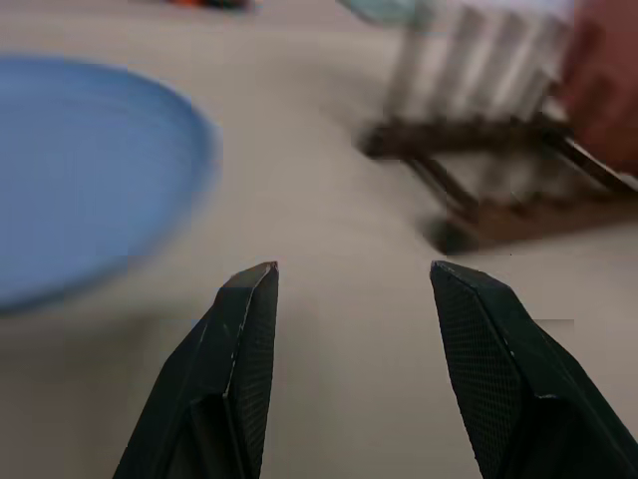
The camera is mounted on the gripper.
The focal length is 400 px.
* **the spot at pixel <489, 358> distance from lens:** 70 mm
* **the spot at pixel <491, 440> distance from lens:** 70 mm
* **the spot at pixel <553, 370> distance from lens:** 62 mm
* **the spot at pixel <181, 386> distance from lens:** 61 mm
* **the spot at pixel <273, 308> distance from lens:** 92 mm
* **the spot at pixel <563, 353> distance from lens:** 65 mm
